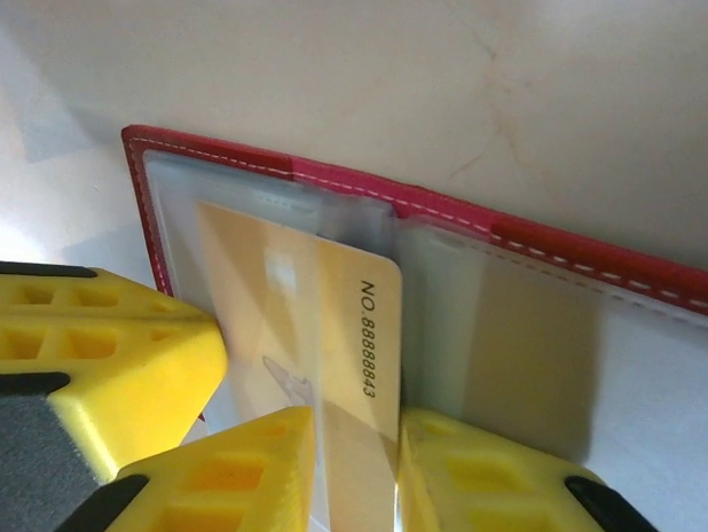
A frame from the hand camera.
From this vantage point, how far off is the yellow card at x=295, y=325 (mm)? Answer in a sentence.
That's 92 mm.
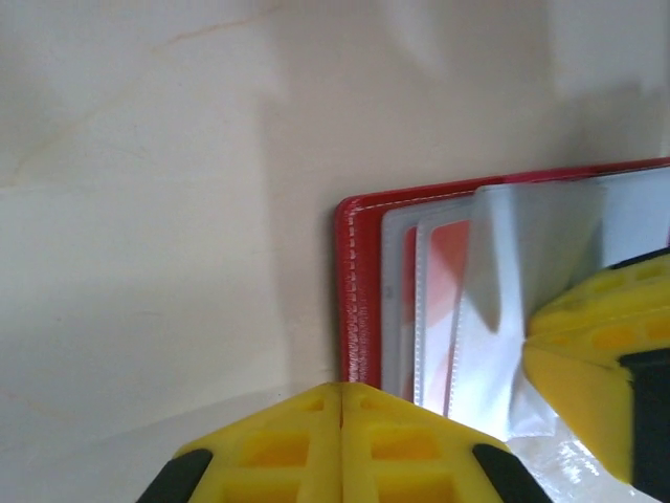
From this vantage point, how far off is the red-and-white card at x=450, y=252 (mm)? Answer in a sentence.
That's 118 mm.
